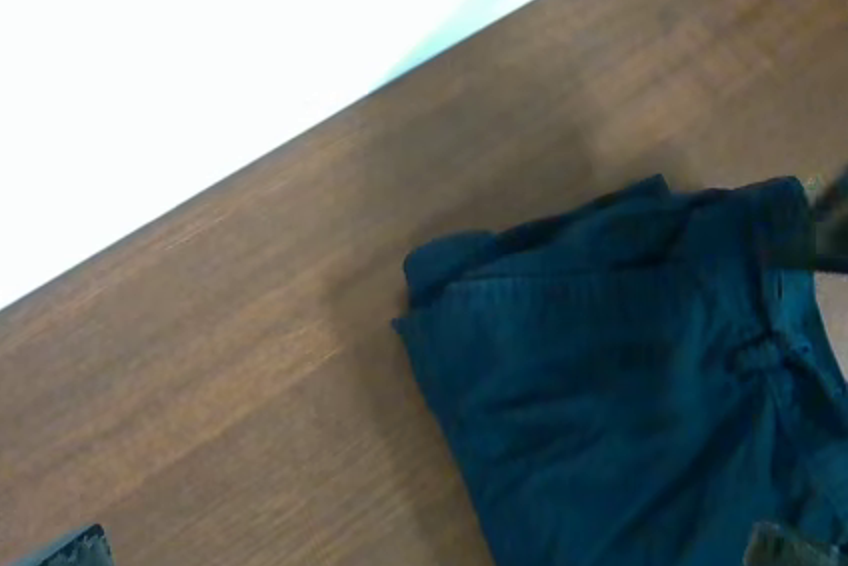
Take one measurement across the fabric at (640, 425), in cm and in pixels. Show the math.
True size ≈ 24.3 cm
Edge pixels: (470, 495), (829, 349)
Size in pixels = √((829 − 470)² + (495 − 349)²) = 388 px
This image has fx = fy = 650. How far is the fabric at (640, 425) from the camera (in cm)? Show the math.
Distance = focal length × true size / size in pixels = 650 × 24.3 / 388 = 40.7 cm
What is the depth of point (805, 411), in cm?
39.4
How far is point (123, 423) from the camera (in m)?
0.397
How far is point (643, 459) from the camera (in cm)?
38.7
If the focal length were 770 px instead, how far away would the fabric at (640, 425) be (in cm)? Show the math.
Distance = focal length × true size / size in pixels = 770 × 24.3 / 388 = 48.2 cm
